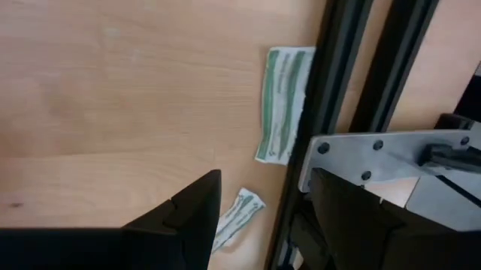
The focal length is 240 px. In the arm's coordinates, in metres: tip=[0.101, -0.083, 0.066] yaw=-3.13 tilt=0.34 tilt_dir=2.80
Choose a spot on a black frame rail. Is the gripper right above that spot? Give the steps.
Black frame rail: pixel (346, 12)
Spot straight below the gripper: (223, 117)
Gap right in the picture ~ 0.077 m
Gap up in the picture ~ 0.066 m
Picture right, in the arm's axes = (cos(yaw), sin(yaw)) = (cos(-3.13), sin(-3.13)) = (-1.000, -0.012)
Picture up, in the arm's axes = (-sin(yaw), cos(yaw)) = (0.012, -1.000)
Move = gap right * picture right + gap up * picture up = 0.077 * (-1.000, -0.012) + 0.066 * (0.012, -1.000) = (-0.076, -0.067) m
Goal = tip + move = (0.101, -0.083) + (-0.076, -0.067) = (0.025, -0.150) m
Distance to move = sqrt((-0.076)**2 + (-0.067)**2) = 0.101 m
Lined up (within 0.02 m)? 0.101 >= 0.02, so no
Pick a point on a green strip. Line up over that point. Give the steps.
Green strip: pixel (273, 55)
Spot straight below the gripper: (223, 117)
Gap right in the picture ~ 0.034 m
Gap up in the picture ~ 0.040 m
Picture right, in the arm's axes = (cos(yaw), sin(yaw)) = (cos(-3.13), sin(-3.13)) = (-1.000, -0.012)
Picture up, in the arm's axes = (-sin(yaw), cos(yaw)) = (0.012, -1.000)
Move = gap right * picture right + gap up * picture up = 0.034 * (-1.000, -0.012) + 0.040 * (0.012, -1.000) = (-0.034, -0.040) m
Goal = tip + move = (0.101, -0.083) + (-0.034, -0.040) = (0.067, -0.123) m
Distance to move = sqrt((-0.034)**2 + (-0.040)**2) = 0.052 m
Already lined up (within 0.02 m)? 0.052 >= 0.02, so no
